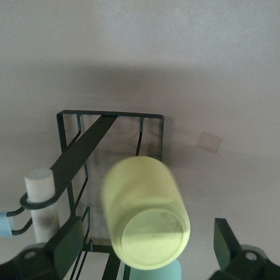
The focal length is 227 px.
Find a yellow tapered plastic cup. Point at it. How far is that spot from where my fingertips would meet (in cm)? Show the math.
Where the fingertips would meet: at (150, 223), depth ≈ 16.4 cm
Yellow tapered plastic cup: at (146, 213), depth ≈ 15.9 cm
Forward = object depth − fingertip depth = 15.9 − 16.4 = -0.5 cm
Right of the fingertips ≈ -0.2 cm
Down from the fingertips ≈ -0.9 cm
Straight-line distance = √(forward² + right² + down²) = √((-0.5)² + (-0.2)² + (-0.9)²) = 1.0 cm
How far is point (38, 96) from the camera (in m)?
0.277
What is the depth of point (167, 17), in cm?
24.2
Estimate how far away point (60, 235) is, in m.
0.123
